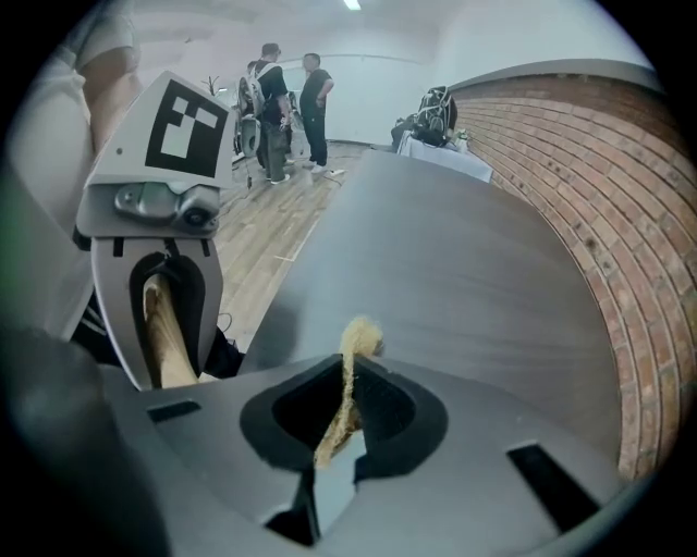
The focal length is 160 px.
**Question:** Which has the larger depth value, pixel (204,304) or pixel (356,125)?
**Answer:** Pixel (356,125) is further.

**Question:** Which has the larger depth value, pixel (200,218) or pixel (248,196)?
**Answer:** Pixel (248,196) is further.

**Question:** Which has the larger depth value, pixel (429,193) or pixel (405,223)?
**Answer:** Pixel (429,193) is further.

